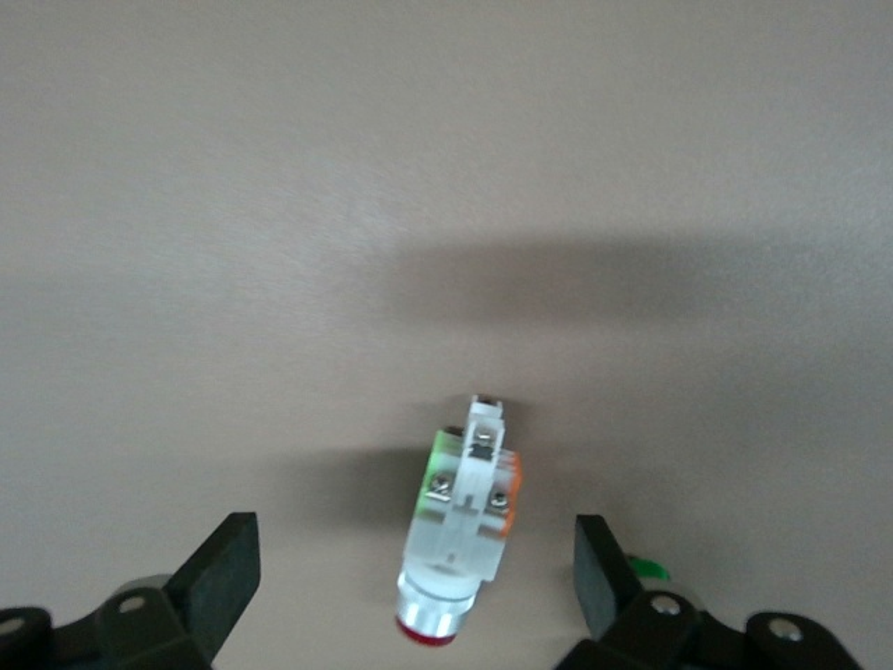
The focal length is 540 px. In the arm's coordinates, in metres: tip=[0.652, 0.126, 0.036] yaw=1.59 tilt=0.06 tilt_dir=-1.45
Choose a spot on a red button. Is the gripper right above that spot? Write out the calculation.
Red button: at (459, 524)
Where the gripper would land: (419, 535)
Offset right in the picture: about 0.013 m
Offset up in the picture: about 0.004 m
Picture right, in the arm's axes = (cos(yaw), sin(yaw)) = (cos(1.59), sin(1.59)) = (-0.019, 1.000)
Picture up, in the arm's axes = (-sin(yaw), cos(yaw)) = (-1.000, -0.019)
Move = offset right * picture right + offset up * picture up = 0.013 * (-0.019, 1.000) + 0.004 * (-1.000, -0.019) = (-0.004, 0.013) m
Target = tip + move = (0.652, 0.126) + (-0.004, 0.013) = (0.648, 0.139) m
Distance to move = sqrt((-0.004)^2 + 0.013^2) = 0.014 m
Lined up (within 0.02 m)? 0.014 < 0.02, so yes
